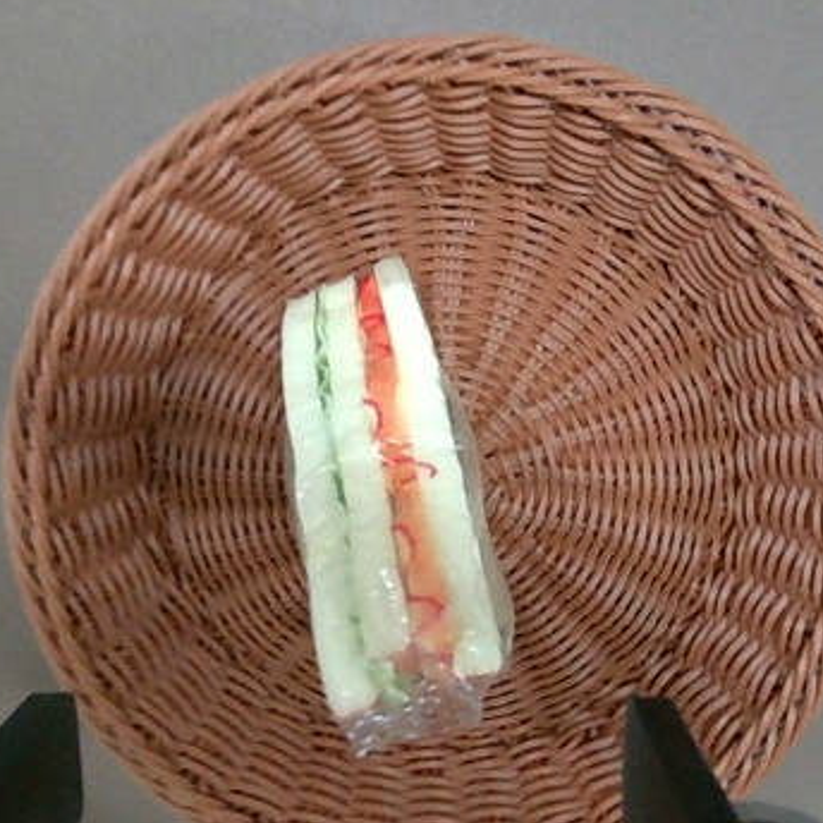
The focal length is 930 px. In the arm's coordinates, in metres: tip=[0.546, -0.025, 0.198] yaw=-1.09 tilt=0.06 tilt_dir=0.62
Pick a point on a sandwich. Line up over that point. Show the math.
Sandwich: at (386, 510)
Spot straight below the gripper: (382, 580)
Gap right in the picture: about 0.001 m
Gap up in the picture: about 0.015 m
Picture right, in the arm's axes = (cos(yaw), sin(yaw)) = (cos(-1.09), sin(-1.09)) = (0.462, -0.887)
Picture up, in the arm's axes = (-sin(yaw), cos(yaw)) = (0.887, 0.462)
Move = gap right * picture right + gap up * picture up = 0.001 * (0.462, -0.887) + 0.015 * (0.887, 0.462) = (0.014, 0.006) m
New position = tip + move = (0.546, -0.025) + (0.014, 0.006) = (0.560, -0.019) m
Distance to move = sqrt(0.014^2 + 0.006^2) = 0.015 m
Lined up already (within 0.02 m)? 0.015 < 0.02, so yes
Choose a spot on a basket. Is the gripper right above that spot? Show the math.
Basket: at (685, 427)
Spot straight below the gripper: (382, 580)
Gap right in the picture: about 0.106 m
Gap up in the picture: about 0.027 m
Picture right, in the arm's axes = (cos(yaw), sin(yaw)) = (cos(-1.09), sin(-1.09)) = (0.462, -0.887)
Picture up, in the arm's axes = (-sin(yaw), cos(yaw)) = (0.887, 0.462)
Move = gap right * picture right + gap up * picture up = 0.106 * (0.462, -0.887) + 0.027 * (0.887, 0.462) = (0.073, -0.082) m
New position = tip + move = (0.546, -0.025) + (0.073, -0.082) = (0.619, -0.107) m
Distance to move = sqrt(0.073^2 + (-0.082)^2) = 0.110 m
Lined up (within 0.02 m)? 0.110 >= 0.02, so no
